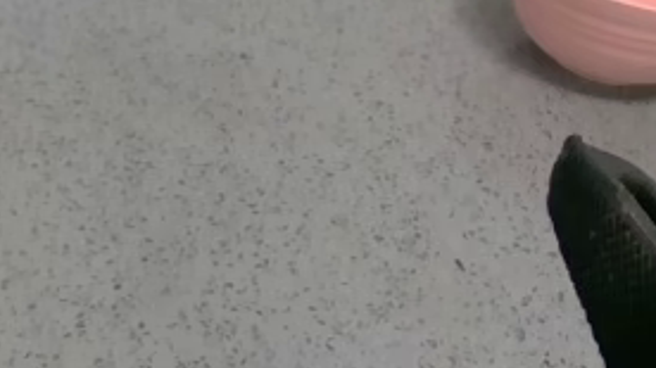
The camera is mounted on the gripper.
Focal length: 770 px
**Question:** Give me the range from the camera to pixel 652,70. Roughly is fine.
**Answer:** About 0.44 m.

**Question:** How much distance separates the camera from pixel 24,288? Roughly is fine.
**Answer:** About 0.32 m.

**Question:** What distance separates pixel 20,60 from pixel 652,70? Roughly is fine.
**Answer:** About 0.35 m.

